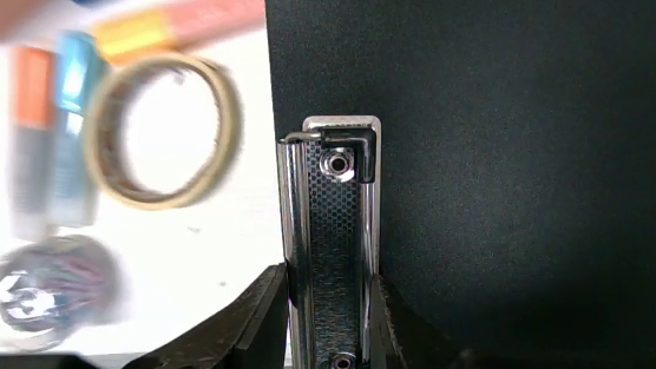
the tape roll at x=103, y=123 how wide I'd put it at 9.0 cm.
